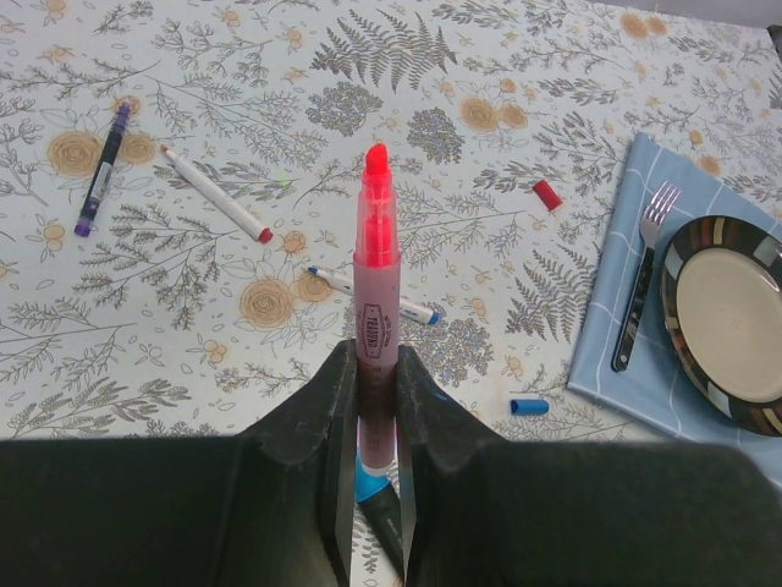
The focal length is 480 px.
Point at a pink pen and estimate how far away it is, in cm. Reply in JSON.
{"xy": [375, 257], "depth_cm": 10.6}
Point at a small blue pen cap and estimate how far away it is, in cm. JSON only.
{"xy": [370, 486], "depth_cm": 33.4}
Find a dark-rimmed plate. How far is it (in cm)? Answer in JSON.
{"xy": [721, 286], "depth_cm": 48.9}
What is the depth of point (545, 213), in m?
0.468
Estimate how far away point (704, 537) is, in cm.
3.0
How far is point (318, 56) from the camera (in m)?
0.447
